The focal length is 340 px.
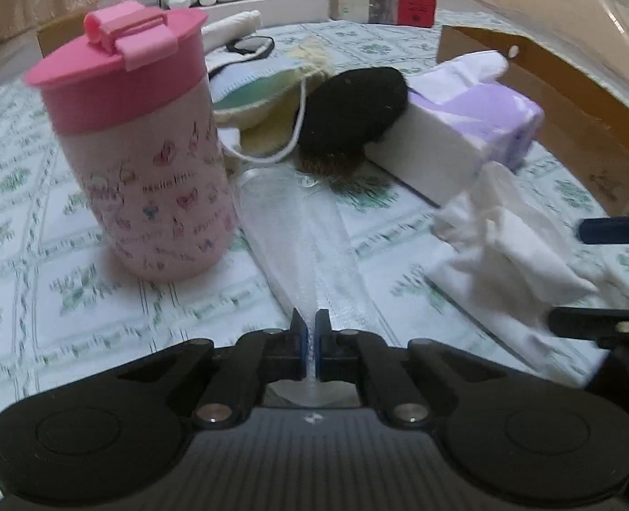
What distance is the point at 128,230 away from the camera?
151 mm

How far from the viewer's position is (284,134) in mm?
229

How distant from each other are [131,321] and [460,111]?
23.6 centimetres

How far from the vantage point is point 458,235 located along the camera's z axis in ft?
0.613

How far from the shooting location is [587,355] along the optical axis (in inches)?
6.21

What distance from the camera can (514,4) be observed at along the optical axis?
3.193 ft

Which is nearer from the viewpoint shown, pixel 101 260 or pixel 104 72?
pixel 104 72

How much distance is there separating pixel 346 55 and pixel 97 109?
0.398 metres

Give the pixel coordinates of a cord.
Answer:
(301,116)

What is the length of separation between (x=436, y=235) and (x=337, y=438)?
0.585ft

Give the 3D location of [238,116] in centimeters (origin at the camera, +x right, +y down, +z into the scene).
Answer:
(-5.0, -9.0, 20.4)

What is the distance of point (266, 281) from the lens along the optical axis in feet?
0.621

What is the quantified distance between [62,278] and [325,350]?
18.6 cm

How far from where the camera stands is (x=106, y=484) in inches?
1.45

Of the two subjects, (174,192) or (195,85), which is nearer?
(195,85)

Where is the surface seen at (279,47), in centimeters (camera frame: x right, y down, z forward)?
(-5.1, -30.2, 42.0)

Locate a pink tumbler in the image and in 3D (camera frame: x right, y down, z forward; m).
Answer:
(141, 152), at (-0.072, -0.042, 0.122)

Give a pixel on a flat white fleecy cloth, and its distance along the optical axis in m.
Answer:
[295,237], 0.202 m

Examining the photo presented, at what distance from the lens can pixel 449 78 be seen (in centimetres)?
21.1

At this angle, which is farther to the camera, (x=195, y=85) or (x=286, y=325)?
(x=286, y=325)
